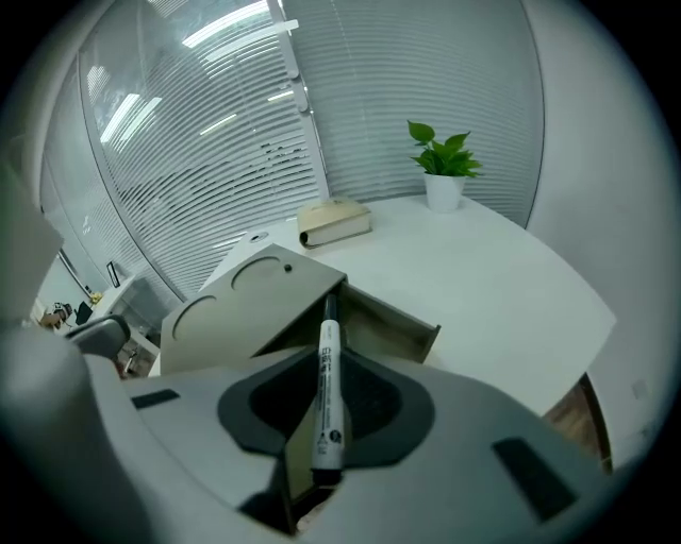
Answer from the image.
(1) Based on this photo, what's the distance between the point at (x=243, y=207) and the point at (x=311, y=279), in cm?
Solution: ~50.4 centimetres
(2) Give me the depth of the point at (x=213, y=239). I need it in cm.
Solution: I'd estimate 57.3 centimetres.
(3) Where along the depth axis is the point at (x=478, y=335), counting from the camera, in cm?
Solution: Somewhere near 13.1 centimetres.
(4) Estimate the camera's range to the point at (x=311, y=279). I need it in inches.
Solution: Approximately 7.1 inches.
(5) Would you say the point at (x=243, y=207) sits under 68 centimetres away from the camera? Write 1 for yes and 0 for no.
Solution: 1
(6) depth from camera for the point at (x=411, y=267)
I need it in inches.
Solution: 9.2 inches or so.
